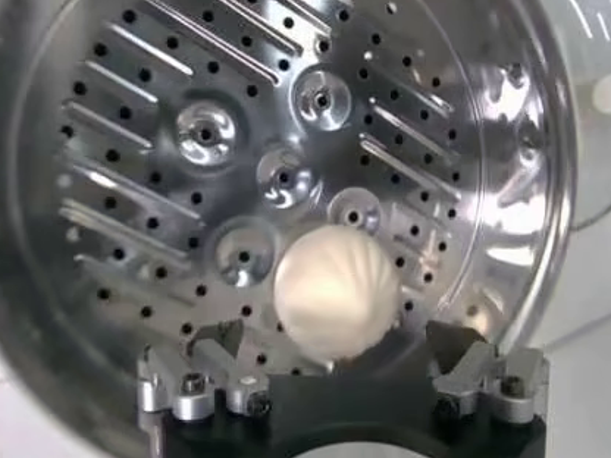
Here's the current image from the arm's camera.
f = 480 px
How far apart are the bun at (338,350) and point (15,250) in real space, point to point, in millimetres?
That's roughly 170 mm.
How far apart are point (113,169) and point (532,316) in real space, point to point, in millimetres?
That's roughly 237 mm.
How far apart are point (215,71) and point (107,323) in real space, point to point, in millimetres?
That's roughly 150 mm.
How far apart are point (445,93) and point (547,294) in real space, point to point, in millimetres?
That's roughly 142 mm.
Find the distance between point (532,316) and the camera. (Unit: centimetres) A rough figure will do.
Looks like 26 cm.
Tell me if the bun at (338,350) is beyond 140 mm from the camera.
yes
